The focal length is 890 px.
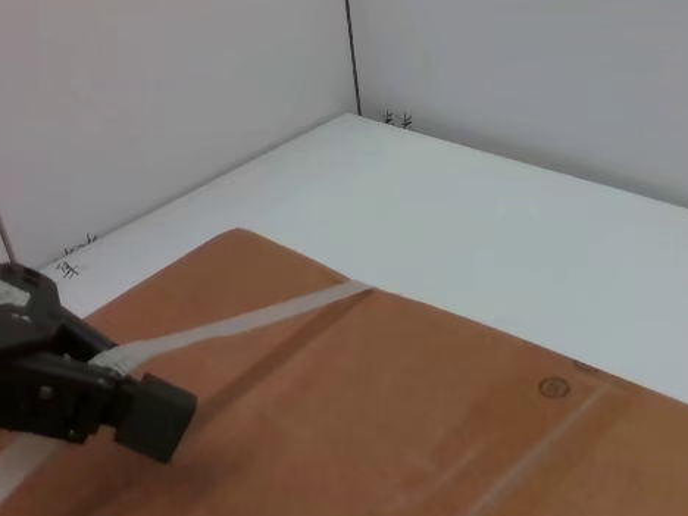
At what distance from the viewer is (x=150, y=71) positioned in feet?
2.640

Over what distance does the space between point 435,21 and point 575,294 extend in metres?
0.353

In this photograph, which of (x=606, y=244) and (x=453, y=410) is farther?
(x=606, y=244)

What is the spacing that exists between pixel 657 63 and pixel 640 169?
0.096 metres

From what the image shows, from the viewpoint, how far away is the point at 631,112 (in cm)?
74.7

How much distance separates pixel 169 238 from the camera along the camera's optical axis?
2.610 feet

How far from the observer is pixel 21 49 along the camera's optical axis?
713 millimetres

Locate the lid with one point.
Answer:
(425,450)

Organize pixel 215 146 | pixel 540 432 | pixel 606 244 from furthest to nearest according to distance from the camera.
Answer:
pixel 215 146
pixel 606 244
pixel 540 432

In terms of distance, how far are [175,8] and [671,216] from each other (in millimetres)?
461

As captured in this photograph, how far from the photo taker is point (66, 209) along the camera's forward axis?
792 mm

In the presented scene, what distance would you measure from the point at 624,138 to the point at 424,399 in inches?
13.77

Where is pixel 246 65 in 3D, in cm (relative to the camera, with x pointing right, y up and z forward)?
(-9.7, 19.2, 88.1)

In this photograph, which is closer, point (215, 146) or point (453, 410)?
point (453, 410)

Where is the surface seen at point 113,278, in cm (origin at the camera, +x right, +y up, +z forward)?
(-19.4, -1.7, 74.8)

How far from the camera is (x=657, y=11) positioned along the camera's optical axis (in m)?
0.686

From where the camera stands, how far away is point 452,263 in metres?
0.697

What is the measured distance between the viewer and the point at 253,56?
0.883 m
